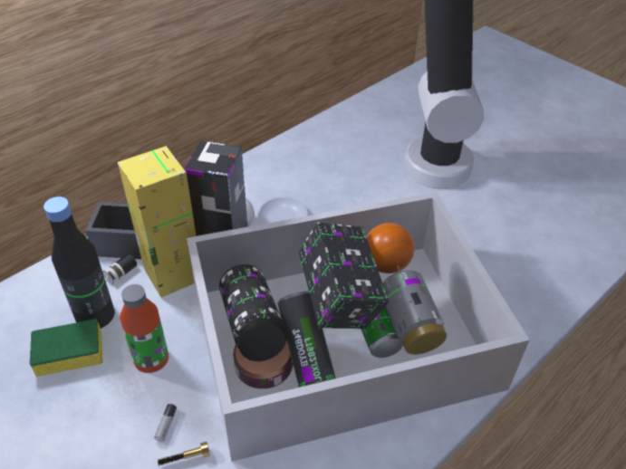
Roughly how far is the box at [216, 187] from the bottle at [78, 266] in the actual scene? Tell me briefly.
Roughly 8.7in in a straight line.
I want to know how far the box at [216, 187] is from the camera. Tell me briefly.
The box at [216, 187] sits about 37.5in away.
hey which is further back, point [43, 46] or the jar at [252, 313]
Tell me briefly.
Point [43, 46] is farther.
